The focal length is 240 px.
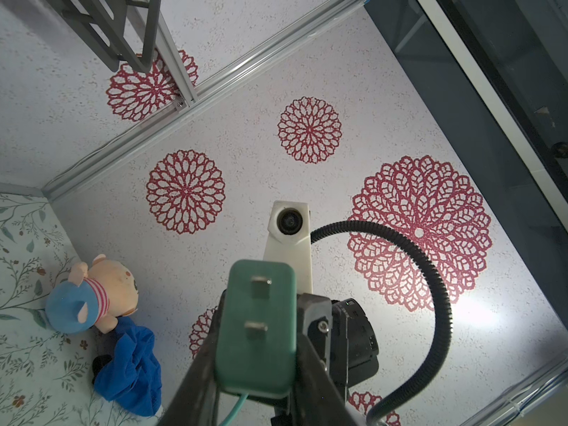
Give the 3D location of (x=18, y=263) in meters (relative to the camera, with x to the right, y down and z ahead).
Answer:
(-0.452, 0.082, 0.363)

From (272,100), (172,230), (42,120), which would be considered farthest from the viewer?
(272,100)

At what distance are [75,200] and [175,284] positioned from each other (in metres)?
0.33

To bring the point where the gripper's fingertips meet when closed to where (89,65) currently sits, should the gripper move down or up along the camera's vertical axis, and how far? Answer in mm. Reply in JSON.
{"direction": "up", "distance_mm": 276}

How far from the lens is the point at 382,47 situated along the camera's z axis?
69.1cm

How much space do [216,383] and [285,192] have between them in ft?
1.88

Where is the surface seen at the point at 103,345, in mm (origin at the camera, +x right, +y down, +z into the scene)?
(-355, 244, 437)

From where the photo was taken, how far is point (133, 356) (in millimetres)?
423

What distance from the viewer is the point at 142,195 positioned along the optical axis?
586 millimetres

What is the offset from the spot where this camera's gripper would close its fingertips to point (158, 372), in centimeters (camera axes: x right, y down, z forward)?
(-26.0, 27.0, 39.4)

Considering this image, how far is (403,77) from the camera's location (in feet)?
2.28

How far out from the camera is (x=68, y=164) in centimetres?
50.6

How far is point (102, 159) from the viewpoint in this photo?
0.54 meters

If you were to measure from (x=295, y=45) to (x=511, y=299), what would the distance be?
859 millimetres

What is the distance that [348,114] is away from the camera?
2.198 feet

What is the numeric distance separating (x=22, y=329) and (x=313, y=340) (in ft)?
1.48

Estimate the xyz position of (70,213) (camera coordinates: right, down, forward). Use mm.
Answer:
(-542, 1, 553)

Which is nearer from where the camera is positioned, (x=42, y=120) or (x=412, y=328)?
(x=42, y=120)

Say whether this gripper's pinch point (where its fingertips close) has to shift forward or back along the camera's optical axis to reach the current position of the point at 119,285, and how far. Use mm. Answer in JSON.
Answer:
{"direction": "forward", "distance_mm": 347}

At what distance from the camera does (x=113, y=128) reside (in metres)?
0.51

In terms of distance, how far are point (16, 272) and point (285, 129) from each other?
611 millimetres

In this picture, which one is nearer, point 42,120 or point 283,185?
point 42,120

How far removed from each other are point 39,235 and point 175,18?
468mm

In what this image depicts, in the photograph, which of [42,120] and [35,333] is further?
[42,120]

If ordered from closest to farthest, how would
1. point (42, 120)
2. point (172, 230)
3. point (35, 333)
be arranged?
point (35, 333) → point (42, 120) → point (172, 230)

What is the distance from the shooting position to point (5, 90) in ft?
0.99

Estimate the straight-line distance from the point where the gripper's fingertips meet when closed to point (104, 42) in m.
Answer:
0.36
